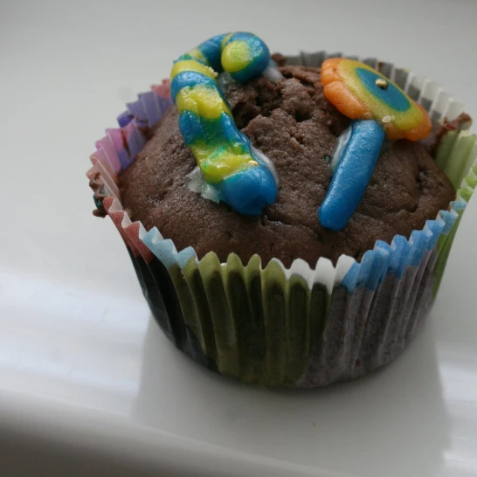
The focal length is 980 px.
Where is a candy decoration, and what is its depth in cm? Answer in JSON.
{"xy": [217, 120], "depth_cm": 17.0}
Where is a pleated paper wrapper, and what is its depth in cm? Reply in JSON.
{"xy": [293, 297], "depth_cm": 16.5}
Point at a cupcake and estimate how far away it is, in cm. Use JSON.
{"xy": [287, 207], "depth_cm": 17.0}
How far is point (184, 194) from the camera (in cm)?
17.5
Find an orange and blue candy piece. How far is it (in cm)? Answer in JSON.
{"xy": [366, 130], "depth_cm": 17.4}
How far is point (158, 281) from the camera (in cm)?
17.5
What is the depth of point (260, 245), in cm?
16.8
